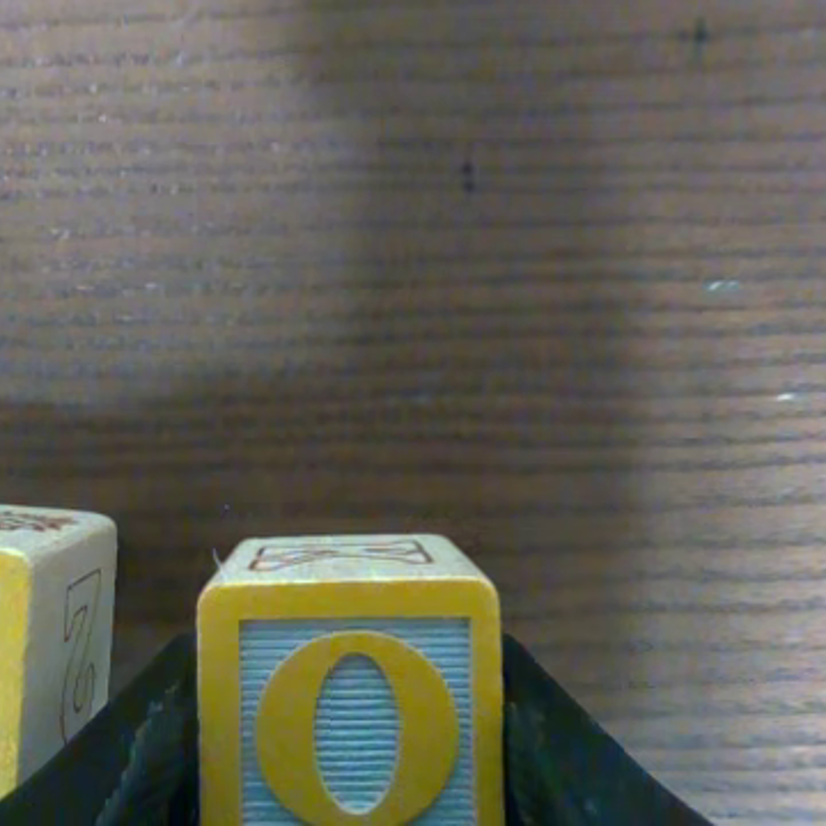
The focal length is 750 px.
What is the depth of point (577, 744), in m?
0.068
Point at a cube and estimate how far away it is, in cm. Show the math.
Location: (347, 620)
Opposite edges: (198, 680), (501, 680)
Size in the image = 501 - 198 = 303 px
Real size ≈ 3.0 cm
Depth = focal length * real size / size in the image = 750 * 3.0 / 303 = 7.4 cm
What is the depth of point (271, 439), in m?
0.103
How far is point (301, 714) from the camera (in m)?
0.074
